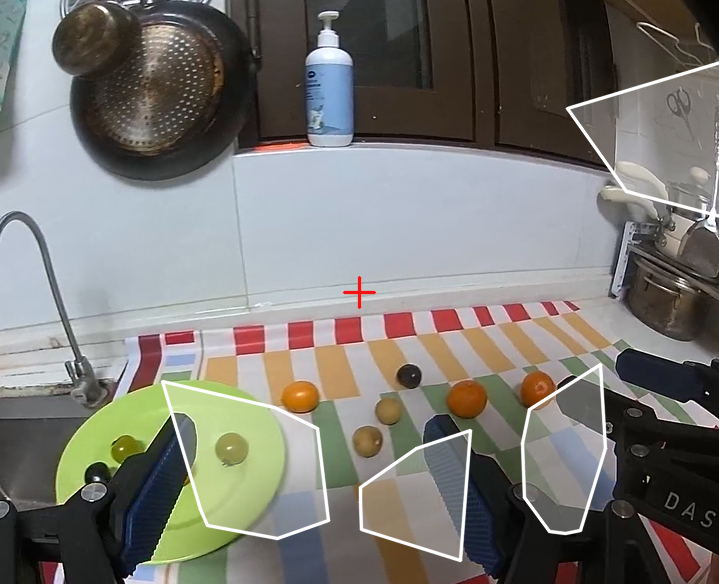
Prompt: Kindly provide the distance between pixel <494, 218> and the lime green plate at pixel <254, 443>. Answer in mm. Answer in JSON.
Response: {"result_mm": 458}

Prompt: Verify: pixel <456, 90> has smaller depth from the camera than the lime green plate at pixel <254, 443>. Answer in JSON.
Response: {"result": false}

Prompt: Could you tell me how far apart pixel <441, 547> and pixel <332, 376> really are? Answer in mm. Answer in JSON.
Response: {"result_mm": 238}

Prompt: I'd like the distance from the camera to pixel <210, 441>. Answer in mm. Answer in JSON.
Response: {"result_mm": 304}

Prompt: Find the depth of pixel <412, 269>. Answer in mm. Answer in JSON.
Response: {"result_mm": 529}

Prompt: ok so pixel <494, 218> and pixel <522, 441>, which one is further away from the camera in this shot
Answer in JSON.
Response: {"result": "pixel <494, 218>"}

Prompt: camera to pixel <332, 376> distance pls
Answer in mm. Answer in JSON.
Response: {"result_mm": 418}

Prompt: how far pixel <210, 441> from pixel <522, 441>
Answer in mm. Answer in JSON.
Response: {"result_mm": 307}

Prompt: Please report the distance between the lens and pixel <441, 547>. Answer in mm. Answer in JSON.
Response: {"result_mm": 220}

